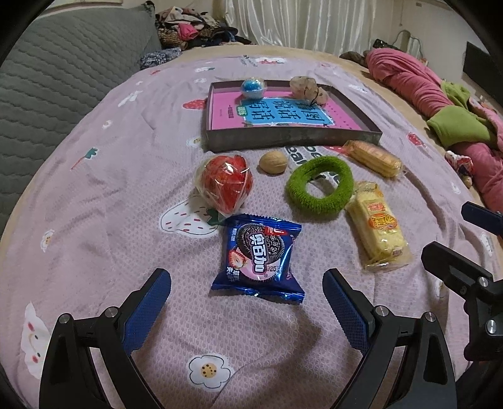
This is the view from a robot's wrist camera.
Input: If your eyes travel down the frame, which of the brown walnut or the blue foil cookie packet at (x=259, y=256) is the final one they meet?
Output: the blue foil cookie packet
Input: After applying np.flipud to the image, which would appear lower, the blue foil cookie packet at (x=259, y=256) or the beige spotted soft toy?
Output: the beige spotted soft toy
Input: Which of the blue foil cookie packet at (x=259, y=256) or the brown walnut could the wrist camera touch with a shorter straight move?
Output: the blue foil cookie packet
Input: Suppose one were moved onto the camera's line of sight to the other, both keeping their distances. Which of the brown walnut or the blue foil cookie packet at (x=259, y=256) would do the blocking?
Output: the blue foil cookie packet
